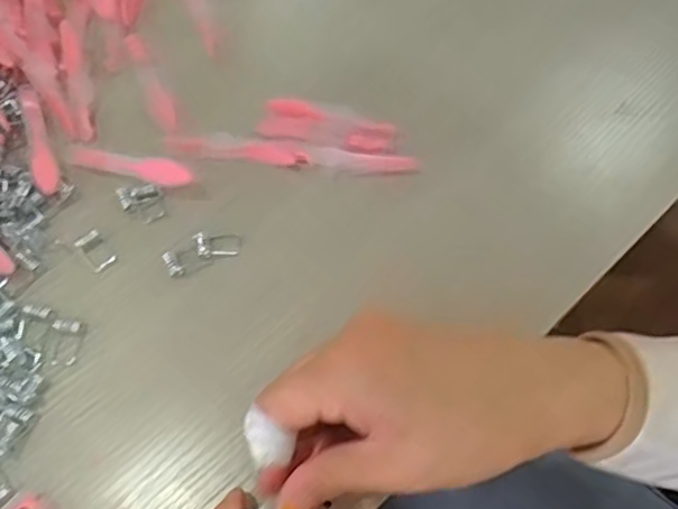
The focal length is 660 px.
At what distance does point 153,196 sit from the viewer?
36.2cm

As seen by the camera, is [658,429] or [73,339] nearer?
[658,429]

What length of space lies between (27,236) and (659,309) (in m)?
1.065

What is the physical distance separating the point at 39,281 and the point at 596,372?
0.271m

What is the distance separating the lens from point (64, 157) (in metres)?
0.375

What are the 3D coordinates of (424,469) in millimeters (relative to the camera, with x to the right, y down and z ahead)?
(32, 81, 250)

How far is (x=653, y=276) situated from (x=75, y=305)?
3.486ft

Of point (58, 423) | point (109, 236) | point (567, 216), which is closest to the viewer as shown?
point (58, 423)

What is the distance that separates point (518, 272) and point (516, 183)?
0.074m

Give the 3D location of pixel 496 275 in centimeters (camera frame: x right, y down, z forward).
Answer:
(13.1, 1.7, 55.3)

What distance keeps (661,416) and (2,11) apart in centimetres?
41.2

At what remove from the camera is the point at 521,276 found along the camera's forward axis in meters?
0.550

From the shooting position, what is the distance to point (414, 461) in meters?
0.249

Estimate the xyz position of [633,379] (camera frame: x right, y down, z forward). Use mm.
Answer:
(115, 49, 263)

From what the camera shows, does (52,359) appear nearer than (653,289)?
Yes

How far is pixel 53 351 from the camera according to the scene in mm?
320

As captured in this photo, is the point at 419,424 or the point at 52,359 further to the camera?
the point at 52,359

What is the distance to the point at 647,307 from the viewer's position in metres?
1.131

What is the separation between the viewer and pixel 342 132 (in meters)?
0.374

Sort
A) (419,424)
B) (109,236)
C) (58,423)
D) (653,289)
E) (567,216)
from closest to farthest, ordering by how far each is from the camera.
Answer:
1. (419,424)
2. (58,423)
3. (109,236)
4. (567,216)
5. (653,289)

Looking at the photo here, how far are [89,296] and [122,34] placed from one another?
7.30 inches

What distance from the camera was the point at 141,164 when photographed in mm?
359

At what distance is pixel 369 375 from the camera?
0.815 feet
